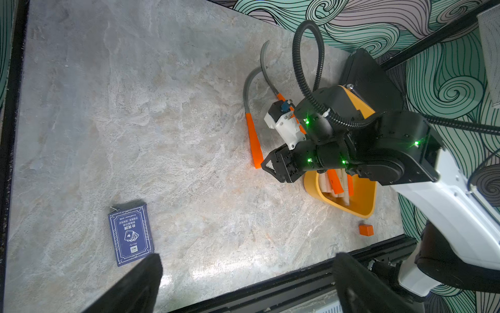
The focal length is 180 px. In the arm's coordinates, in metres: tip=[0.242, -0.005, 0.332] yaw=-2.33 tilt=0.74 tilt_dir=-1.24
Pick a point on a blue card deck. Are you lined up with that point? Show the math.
Blue card deck: at (129, 222)
Where the gripper would land, going straight down: (189, 209)
Gap right in the picture ≈ -0.109 m
Gap up in the picture ≈ -0.017 m
Picture right, in the arm's axes = (cos(yaw), sin(yaw)) = (cos(-2.33), sin(-2.33)) = (-0.688, -0.725)
Picture up, in the arm's axes = (-sin(yaw), cos(yaw)) = (0.725, -0.688)
Move = gap right × picture right + gap up × picture up = -0.109 × (-0.688, -0.725) + (-0.017) × (0.725, -0.688) = (0.063, 0.091) m
Goal = tip + move = (0.242, -0.005) + (0.063, 0.091) = (0.305, 0.086) m
Length of the move = √(0.063² + 0.091²) = 0.111 m
Lined up (within 0.02 m)? 0.111 ≥ 0.02, so no
